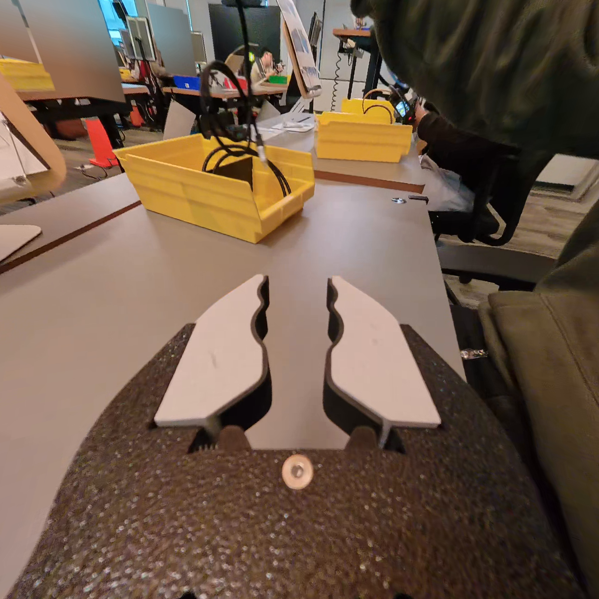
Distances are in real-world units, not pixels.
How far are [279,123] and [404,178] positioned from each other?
88.8 cm

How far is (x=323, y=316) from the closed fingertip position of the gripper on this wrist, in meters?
0.17

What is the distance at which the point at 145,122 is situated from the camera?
4.47m

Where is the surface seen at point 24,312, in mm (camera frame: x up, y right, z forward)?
(-15, -313, 286)

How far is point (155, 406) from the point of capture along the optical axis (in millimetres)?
65

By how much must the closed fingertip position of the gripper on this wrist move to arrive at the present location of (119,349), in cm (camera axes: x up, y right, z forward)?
(-6.2, -18.3, 11.4)

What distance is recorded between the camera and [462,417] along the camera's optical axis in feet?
0.21

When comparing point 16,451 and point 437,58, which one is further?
point 437,58

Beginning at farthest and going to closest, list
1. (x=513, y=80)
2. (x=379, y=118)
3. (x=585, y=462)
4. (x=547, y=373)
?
(x=379, y=118) > (x=513, y=80) > (x=547, y=373) > (x=585, y=462)

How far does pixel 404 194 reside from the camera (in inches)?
25.21

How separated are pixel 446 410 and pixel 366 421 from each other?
2.0 centimetres

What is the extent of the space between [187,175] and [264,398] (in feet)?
1.34

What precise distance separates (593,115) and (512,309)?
0.22 m

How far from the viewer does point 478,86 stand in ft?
0.97

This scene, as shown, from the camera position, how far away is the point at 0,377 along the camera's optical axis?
0.23 meters

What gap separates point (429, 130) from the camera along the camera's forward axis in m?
0.93

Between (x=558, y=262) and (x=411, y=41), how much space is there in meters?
0.34

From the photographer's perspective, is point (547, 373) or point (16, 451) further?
point (547, 373)

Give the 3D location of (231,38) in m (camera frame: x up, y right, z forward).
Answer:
(5.151, -1.338, 4.954)

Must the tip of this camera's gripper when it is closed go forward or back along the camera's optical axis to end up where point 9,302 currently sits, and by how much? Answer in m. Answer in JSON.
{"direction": "forward", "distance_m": 0.154}

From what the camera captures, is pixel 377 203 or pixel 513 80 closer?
pixel 513 80

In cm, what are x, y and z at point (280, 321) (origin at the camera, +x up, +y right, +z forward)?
(-2.6, -2.3, 29.7)

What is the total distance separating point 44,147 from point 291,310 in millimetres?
404

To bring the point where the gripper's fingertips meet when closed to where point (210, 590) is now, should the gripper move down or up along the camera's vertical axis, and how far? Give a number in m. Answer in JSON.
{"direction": "down", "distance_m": 0.053}

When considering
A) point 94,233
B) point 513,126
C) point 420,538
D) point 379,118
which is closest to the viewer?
point 420,538

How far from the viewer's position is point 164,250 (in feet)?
1.30

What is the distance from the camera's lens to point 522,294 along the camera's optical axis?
1.019ft
